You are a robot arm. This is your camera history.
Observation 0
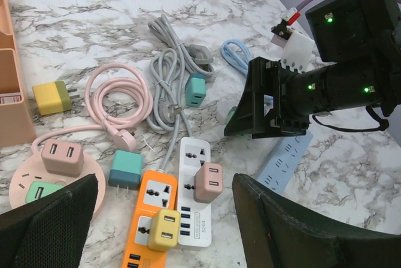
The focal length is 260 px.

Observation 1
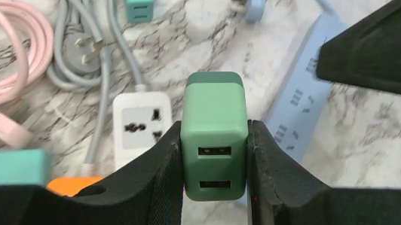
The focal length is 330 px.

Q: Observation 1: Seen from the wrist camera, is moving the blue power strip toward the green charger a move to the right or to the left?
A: Left
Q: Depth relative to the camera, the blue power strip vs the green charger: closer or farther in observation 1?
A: Farther
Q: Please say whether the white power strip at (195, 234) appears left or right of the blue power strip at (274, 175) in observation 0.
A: Left
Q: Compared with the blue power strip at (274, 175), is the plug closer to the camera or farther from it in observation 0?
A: Closer
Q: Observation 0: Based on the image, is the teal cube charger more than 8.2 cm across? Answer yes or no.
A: No
